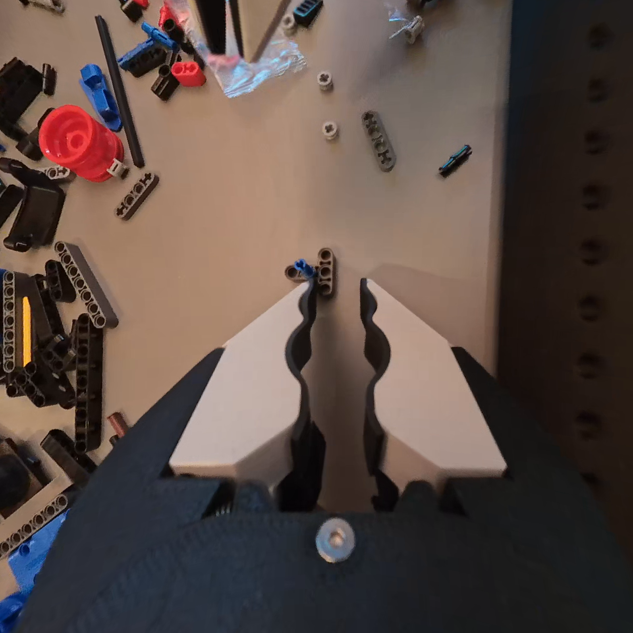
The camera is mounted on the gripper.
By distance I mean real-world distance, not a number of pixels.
Q: how far away is point (438, 294) from point (203, 216)
A: 128 millimeters
Q: From the camera, how far is point (406, 83)?
A: 156 millimeters
Q: Checking: how far is point (176, 481) from my camera right now?
A: 63 millimeters
Q: Guess how far point (438, 294) is from the lens.
A: 146 millimeters
Q: Would you say point (323, 433) sits under 370 millimeters away from the camera? Yes or no?
A: yes
